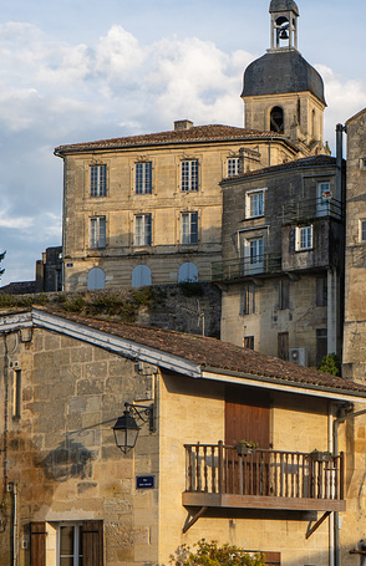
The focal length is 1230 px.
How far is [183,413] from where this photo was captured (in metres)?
20.6

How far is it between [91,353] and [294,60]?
6066 cm

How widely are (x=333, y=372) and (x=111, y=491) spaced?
28.3m

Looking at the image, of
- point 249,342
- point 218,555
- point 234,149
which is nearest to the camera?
point 218,555

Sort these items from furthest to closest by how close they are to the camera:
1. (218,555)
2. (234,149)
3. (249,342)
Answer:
(234,149) > (249,342) > (218,555)

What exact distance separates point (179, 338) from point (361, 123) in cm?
2741

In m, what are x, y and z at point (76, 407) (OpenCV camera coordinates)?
(-1.83, 2.14, 21.12)

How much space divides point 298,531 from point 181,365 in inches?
179

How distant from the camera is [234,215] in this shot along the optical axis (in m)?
57.3

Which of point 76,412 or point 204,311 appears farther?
point 204,311

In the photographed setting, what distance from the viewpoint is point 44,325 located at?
21820mm

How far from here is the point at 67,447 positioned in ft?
69.1

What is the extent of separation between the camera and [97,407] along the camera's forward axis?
20.8 meters

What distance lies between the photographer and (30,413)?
856 inches

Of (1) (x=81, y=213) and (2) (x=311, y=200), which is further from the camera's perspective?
(1) (x=81, y=213)

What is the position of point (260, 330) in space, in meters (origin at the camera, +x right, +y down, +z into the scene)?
(3.32, 2.02, 52.60)

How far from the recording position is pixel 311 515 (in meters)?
22.5

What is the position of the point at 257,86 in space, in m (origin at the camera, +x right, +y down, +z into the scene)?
(4.68, -12.42, 78.47)

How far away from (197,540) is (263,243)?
35650 millimetres

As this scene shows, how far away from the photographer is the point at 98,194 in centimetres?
6605

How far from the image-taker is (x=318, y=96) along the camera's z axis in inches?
3129

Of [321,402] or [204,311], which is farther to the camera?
[204,311]

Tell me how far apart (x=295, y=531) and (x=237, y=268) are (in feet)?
112
